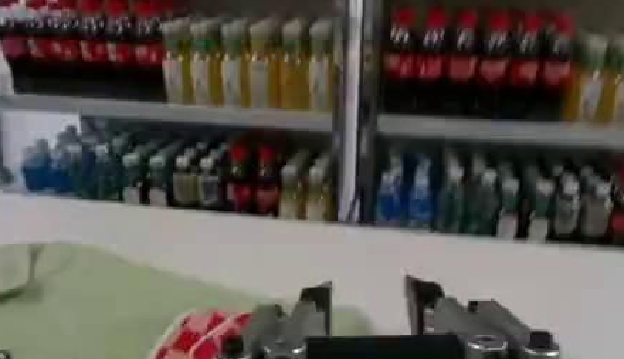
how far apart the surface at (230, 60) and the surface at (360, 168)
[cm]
around 41 cm
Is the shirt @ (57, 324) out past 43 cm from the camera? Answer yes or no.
no
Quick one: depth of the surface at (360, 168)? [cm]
around 111 cm
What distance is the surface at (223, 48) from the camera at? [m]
around 1.20 m
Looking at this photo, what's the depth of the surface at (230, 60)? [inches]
around 46 in
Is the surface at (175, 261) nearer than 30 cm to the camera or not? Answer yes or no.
no
